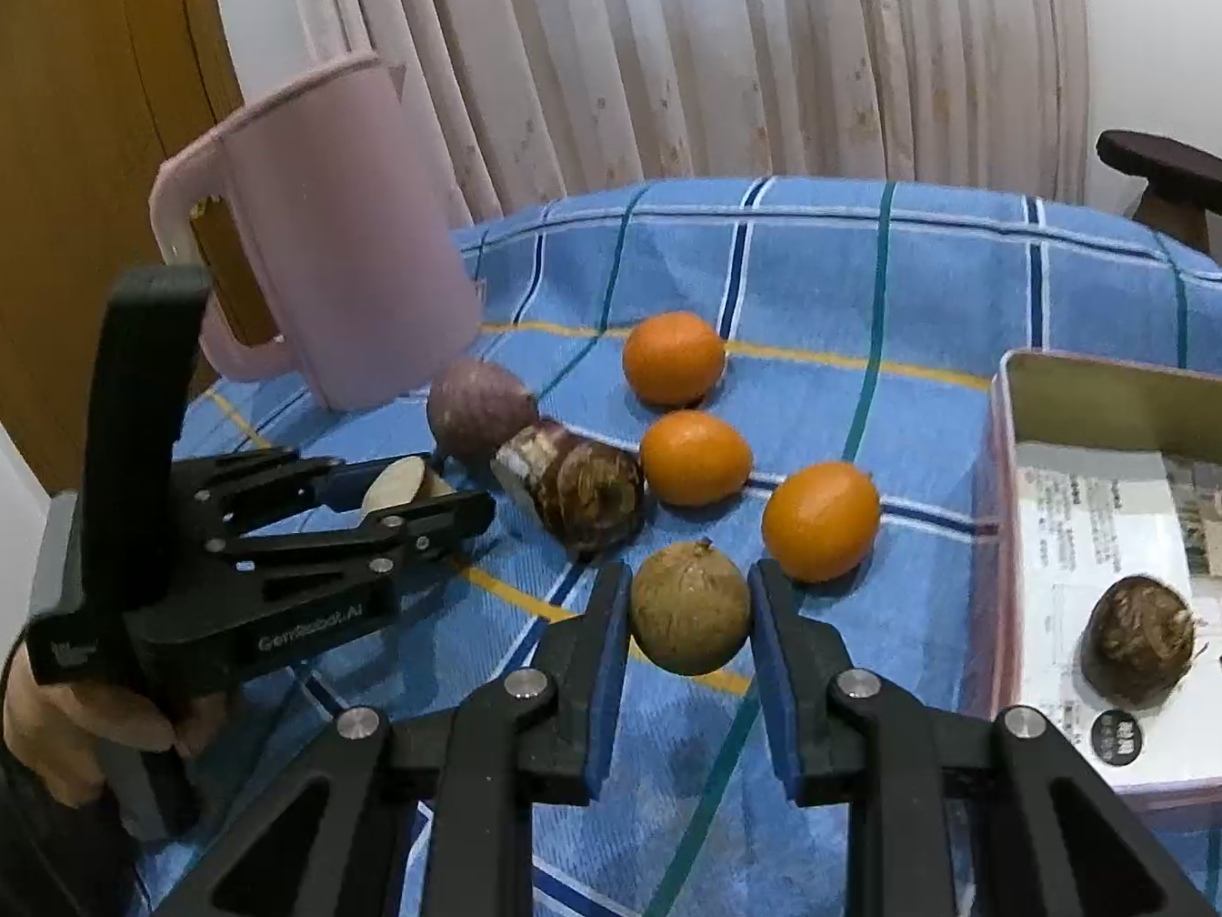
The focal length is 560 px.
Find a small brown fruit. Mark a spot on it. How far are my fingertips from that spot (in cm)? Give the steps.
Where the fingertips would meet: at (688, 585), depth ≈ 12.9 cm
Small brown fruit: at (690, 595), depth ≈ 10.6 cm
Ahead = object depth − fingertip depth = 10.6 − 12.9 = -2.3 cm
Right of the fingertips ≈ 0.0 cm
Down from the fingertips ≈ -0.5 cm
Distance = √(ahead² + right² + down²) = √((-2.3)² + 0.0² + (-0.5)²) = 2.4 cm
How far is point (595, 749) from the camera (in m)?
0.069
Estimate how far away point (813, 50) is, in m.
1.010
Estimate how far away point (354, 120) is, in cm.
24.0
